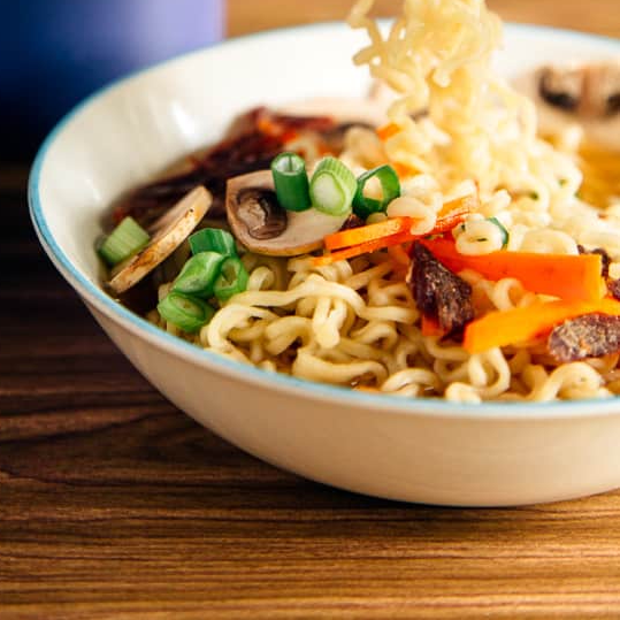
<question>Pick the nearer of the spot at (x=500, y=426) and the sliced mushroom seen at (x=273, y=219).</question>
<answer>The closer one is the spot at (x=500, y=426).</answer>
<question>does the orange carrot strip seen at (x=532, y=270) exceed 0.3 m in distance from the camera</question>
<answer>yep</answer>
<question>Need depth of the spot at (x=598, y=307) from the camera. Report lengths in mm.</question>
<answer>460 mm from the camera.</answer>
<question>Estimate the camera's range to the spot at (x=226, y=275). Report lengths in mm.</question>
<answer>About 486 mm from the camera.</answer>
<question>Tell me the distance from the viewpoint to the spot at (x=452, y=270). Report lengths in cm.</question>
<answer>It's roughly 47.2 cm from the lens.</answer>
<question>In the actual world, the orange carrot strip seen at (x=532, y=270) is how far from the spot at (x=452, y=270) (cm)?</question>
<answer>roughly 1.7 cm</answer>
